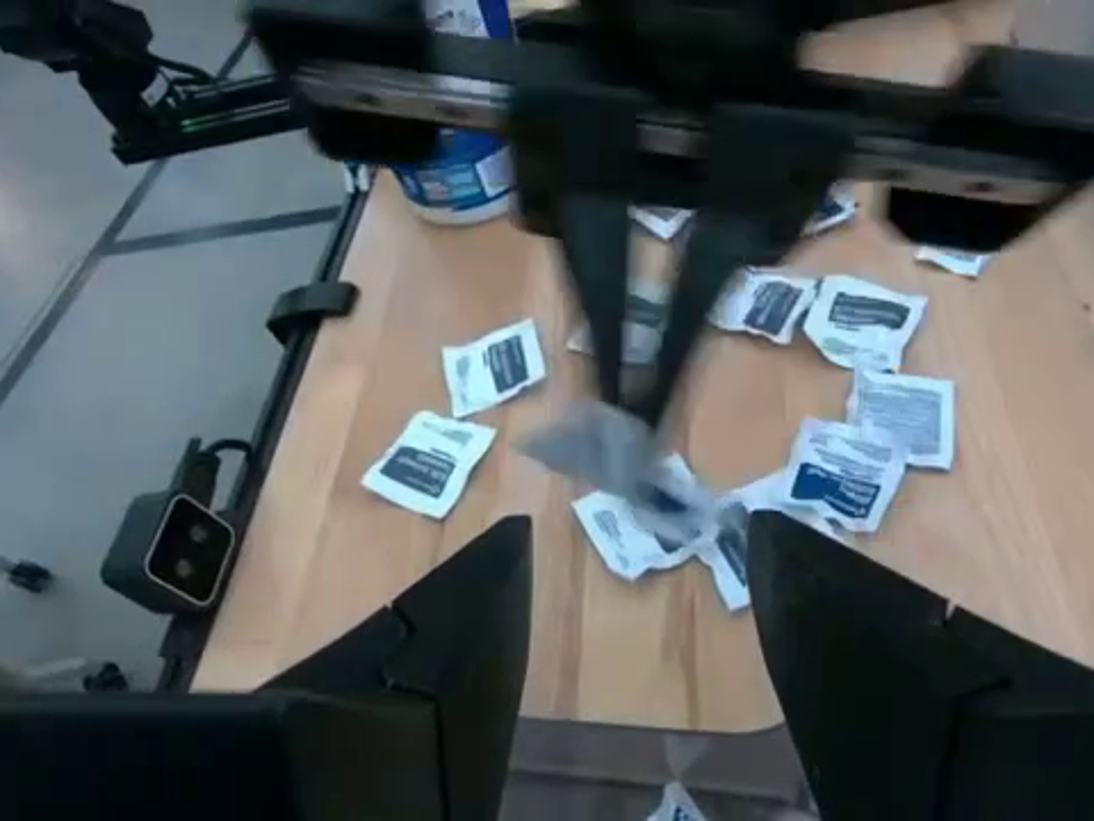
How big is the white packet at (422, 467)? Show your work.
Physical size ≈ 5.2 cm
Opposite edges: (400, 505), (450, 421)
Size in the image = √((450 − 400)² + (505 − 421)²) = 98 px
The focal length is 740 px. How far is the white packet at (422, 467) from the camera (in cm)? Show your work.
Depth = focal length × physical size / size in the image = 740 × 5.2 / 98 = 39.3 cm
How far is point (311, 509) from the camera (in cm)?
38.2
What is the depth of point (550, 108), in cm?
14.5
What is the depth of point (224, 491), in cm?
40.4
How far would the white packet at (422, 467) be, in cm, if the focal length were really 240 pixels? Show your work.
Depth = focal length × physical size / size in the image = 240 × 5.2 / 98 = 12.7 cm
